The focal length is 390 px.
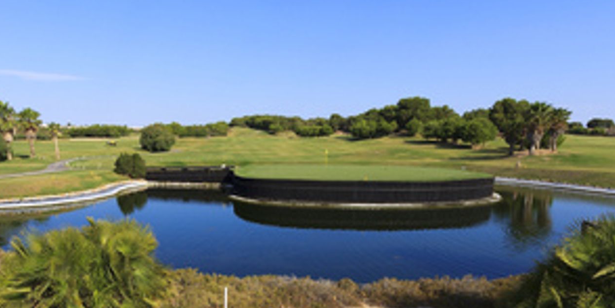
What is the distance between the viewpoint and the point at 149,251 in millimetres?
10151

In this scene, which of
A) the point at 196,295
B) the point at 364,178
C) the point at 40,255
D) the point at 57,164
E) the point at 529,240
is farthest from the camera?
the point at 57,164

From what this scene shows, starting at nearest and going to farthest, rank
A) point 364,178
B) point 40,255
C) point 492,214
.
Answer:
point 40,255
point 492,214
point 364,178

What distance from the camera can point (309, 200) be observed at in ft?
113

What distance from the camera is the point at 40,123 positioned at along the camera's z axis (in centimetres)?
6332

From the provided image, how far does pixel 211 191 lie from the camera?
43306 millimetres

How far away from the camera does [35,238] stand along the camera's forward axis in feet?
30.1

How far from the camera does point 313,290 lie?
488 inches

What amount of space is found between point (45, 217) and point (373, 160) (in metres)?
50.7

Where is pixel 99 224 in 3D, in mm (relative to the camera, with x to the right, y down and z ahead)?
(-5612, 1910, 10128)

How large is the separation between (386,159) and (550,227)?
1701 inches

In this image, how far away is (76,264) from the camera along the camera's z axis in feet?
28.9

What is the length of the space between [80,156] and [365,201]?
57751mm

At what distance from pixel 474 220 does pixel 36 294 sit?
28566mm

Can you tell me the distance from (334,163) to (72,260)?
55.9m

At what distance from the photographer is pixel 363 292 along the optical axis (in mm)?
12775

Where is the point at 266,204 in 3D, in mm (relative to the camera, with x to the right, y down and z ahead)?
(-3746, 4641, 34816)

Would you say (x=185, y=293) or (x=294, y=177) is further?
(x=294, y=177)

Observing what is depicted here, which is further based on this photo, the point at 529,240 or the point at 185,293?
the point at 529,240

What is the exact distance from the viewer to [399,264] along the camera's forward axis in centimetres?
1918

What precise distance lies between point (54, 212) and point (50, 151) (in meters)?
55.5

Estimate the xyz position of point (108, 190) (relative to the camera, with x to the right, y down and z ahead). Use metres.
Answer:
(-21.25, 3.96, 40.34)

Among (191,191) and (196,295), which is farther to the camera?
(191,191)
